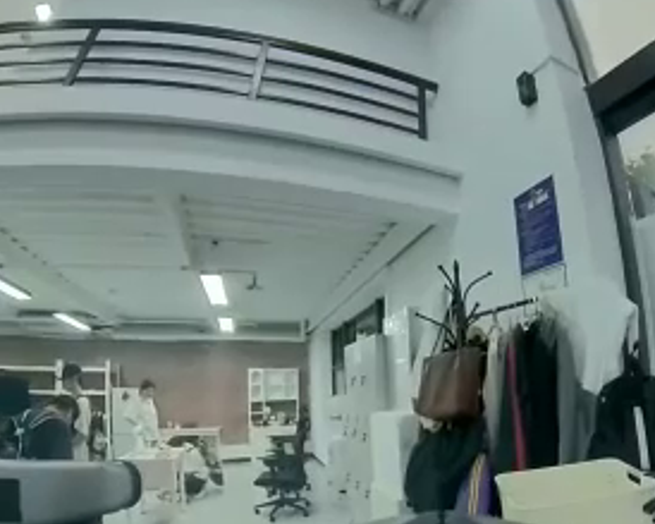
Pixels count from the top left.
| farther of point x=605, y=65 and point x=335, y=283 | point x=335, y=283 |
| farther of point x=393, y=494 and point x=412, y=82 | point x=412, y=82 |
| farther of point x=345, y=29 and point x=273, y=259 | point x=273, y=259 |
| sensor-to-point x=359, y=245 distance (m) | 3.72 |
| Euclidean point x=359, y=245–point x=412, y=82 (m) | 1.59 |
